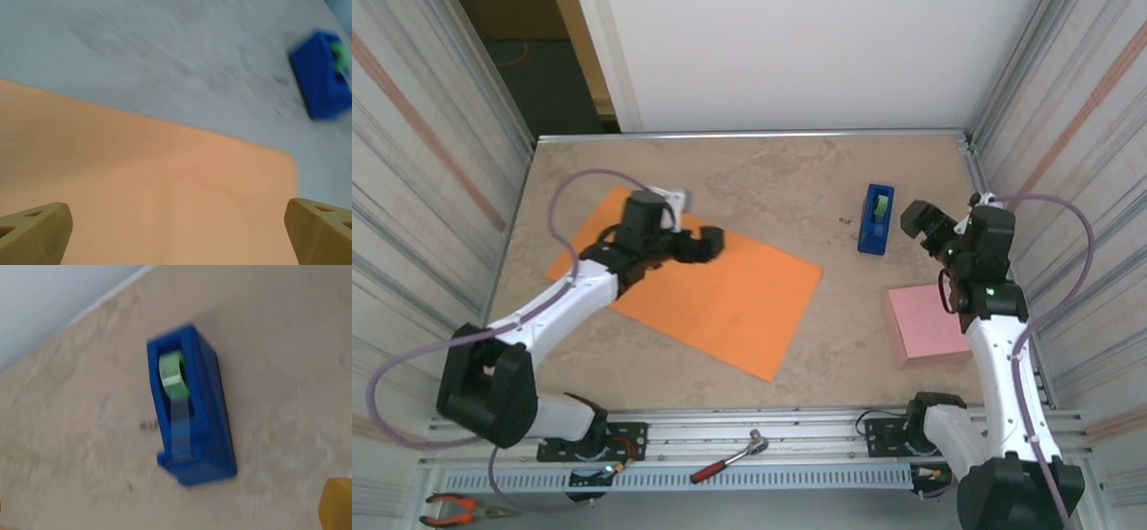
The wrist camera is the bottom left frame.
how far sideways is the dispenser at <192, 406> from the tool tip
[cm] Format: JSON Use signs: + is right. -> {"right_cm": 3.1}
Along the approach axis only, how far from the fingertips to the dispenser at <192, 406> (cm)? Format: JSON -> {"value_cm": 19.7}
